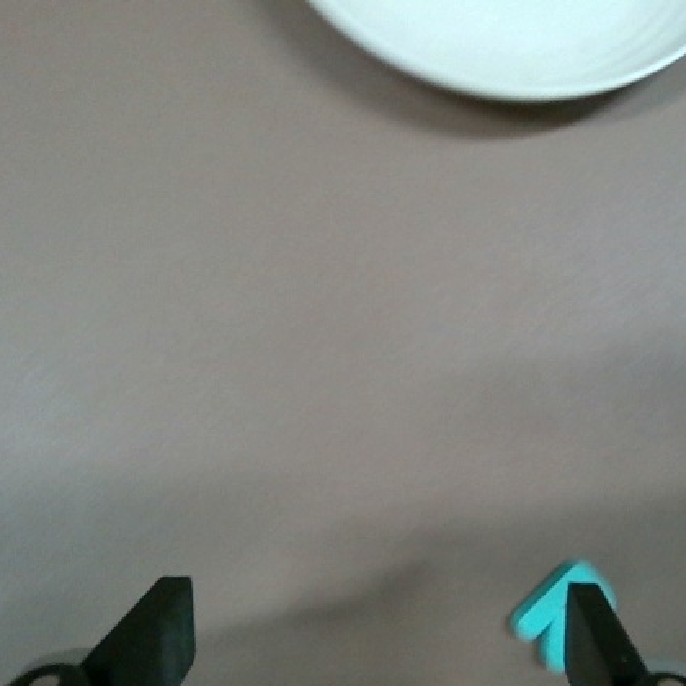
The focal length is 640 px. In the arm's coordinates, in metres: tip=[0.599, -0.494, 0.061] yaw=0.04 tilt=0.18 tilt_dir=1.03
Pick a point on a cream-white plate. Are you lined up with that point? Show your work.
Cream-white plate: at (492, 36)
Spot straight below the gripper: (374, 557)
Offset right in the picture ≈ 0.049 m
Offset up in the picture ≈ 0.194 m
Picture right, in the arm's axes = (cos(yaw), sin(yaw)) = (cos(0.04), sin(0.04)) = (0.999, 0.040)
Picture up, in the arm's axes = (-sin(yaw), cos(yaw)) = (-0.040, 0.999)
Move = offset right × picture right + offset up × picture up = 0.049 × (0.999, 0.040) + 0.194 × (-0.040, 0.999) = (0.041, 0.196) m
Target = tip + move = (0.599, -0.494) + (0.041, 0.196) = (0.640, -0.298) m
Length of the move = √(0.041² + 0.196²) = 0.200 m
Lined up (within 0.02 m)? 0.200 ≥ 0.02, so no
